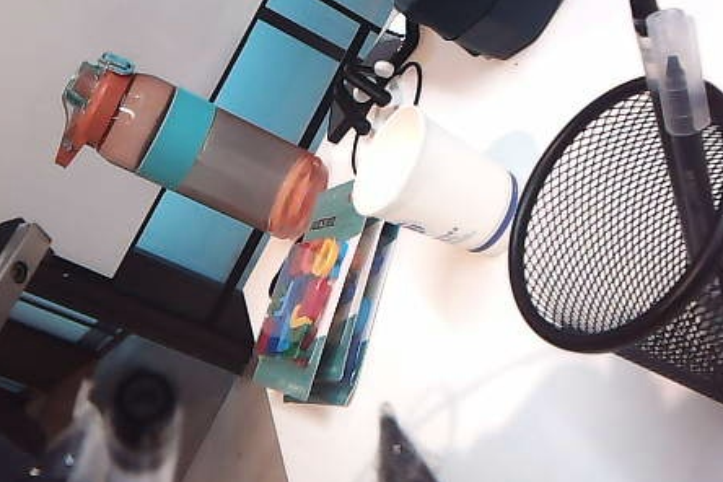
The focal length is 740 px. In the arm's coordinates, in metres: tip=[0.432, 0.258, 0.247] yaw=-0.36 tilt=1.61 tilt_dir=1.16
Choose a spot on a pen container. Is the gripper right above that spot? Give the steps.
Pen container: pixel (606, 277)
Where the gripper would land: below the image
Error right in the image ≈ -0.012 m
Error up in the image ≈ 0.141 m
Image right, in the arm's axes = (cos(yaw), sin(yaw)) = (cos(-0.36), sin(-0.36)) = (0.936, -0.352)
Image up, in the arm's axes = (-sin(yaw), cos(yaw)) = (0.352, 0.936)
Move = error right · image right + error up · image up = -0.012 · (0.936, -0.352) + 0.141 · (0.352, 0.936) = (0.038, 0.136) m
Goal = tip + move = (0.432, 0.258) + (0.038, 0.136) = (0.470, 0.394) m
Length of the move = √(0.038² + 0.136²) = 0.141 m
Lined up (within 0.02 m)? 0.141 ≥ 0.02, so no
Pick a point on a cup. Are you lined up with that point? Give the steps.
Cup: pixel (420, 179)
Where the gripper would land: below the image
Error right in the image ≈ -0.076 m
Error up in the image ≈ 0.281 m
Image right, in the arm's axes = (cos(yaw), sin(yaw)) = (cos(-0.36), sin(-0.36)) = (0.936, -0.352)
Image up, in the arm's axes = (-sin(yaw), cos(yaw)) = (0.352, 0.936)
Move = error right · image right + error up · image up = -0.076 · (0.936, -0.352) + 0.281 · (0.352, 0.936) = (0.028, 0.290) m
Goal = tip + move = (0.432, 0.258) + (0.028, 0.290) = (0.460, 0.548) m
Length of the move = √(0.028² + 0.290²) = 0.291 m
Lined up (within 0.02 m)? 0.291 ≥ 0.02, so no
